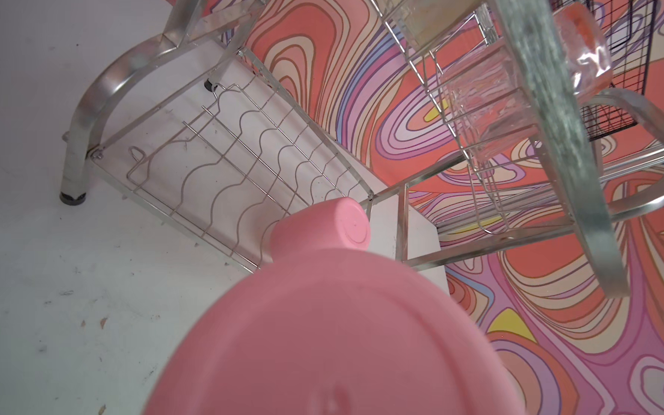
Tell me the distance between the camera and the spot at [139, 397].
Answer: 22.1 cm
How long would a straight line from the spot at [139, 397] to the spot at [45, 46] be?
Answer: 32.8 cm
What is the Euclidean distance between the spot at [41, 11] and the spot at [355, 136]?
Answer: 51.5 cm
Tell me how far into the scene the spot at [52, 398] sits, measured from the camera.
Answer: 18.9 cm
